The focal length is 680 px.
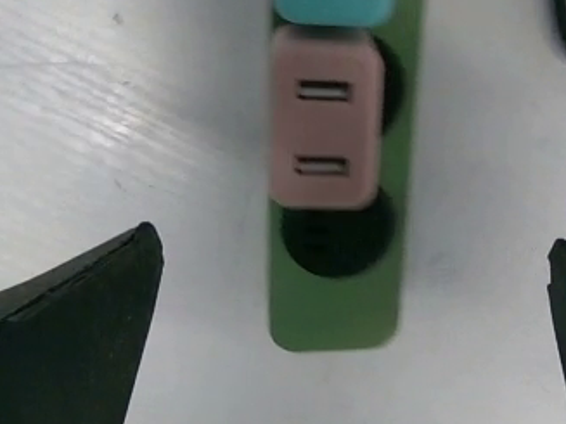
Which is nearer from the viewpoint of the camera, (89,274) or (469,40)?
(89,274)

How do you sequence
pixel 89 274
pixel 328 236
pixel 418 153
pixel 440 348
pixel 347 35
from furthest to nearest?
1. pixel 440 348
2. pixel 418 153
3. pixel 328 236
4. pixel 347 35
5. pixel 89 274

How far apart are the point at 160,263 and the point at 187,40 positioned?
9.2 cm

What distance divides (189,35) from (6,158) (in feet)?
0.242

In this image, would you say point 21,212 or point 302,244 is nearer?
point 302,244

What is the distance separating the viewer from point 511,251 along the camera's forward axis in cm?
25.9

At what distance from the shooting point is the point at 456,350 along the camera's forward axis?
10.90 inches

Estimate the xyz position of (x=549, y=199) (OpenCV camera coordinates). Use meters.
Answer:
(0.103, -0.004, 0.251)

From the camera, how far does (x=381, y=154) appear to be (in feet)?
0.692

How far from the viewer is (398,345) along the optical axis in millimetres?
274

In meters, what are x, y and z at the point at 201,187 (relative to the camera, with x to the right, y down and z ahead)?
(-0.028, -0.009, 0.244)

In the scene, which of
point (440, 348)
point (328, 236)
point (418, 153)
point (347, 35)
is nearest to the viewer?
point (347, 35)

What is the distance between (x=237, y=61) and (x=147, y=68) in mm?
29

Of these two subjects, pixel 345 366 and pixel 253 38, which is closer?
pixel 253 38

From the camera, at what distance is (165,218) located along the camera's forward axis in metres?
0.248

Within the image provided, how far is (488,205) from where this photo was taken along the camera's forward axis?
9.87 inches

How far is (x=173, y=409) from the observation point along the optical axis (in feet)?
0.925

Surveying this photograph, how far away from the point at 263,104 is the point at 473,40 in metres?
0.076

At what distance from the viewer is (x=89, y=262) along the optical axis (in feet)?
0.417

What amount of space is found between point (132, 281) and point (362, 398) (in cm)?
17.0

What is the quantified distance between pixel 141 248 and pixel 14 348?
4.7 cm

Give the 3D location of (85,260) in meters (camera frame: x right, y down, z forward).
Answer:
(-0.035, 0.009, 0.129)

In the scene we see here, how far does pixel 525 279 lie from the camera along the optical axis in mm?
265
